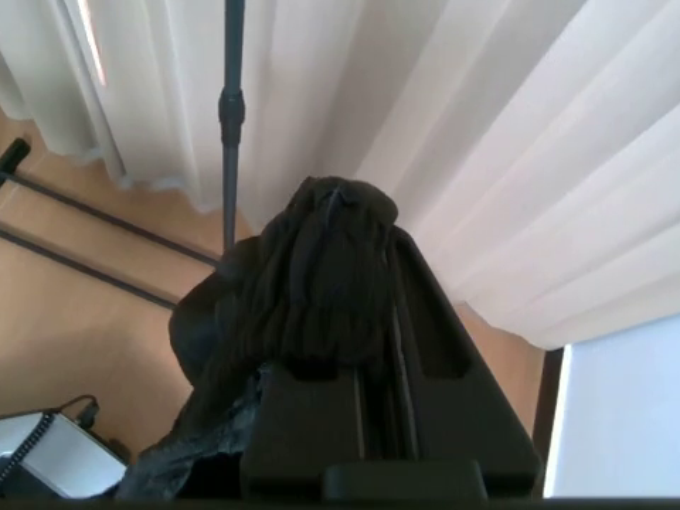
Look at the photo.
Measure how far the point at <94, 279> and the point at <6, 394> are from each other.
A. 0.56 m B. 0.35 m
B
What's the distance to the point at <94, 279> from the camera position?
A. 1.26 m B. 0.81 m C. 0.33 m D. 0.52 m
A
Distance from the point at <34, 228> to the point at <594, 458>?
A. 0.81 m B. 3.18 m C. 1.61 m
C
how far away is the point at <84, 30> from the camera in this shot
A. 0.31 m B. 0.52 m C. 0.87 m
C
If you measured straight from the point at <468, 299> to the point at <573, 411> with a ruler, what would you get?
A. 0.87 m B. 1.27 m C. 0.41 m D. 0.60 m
C
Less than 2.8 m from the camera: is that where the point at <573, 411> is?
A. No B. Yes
B
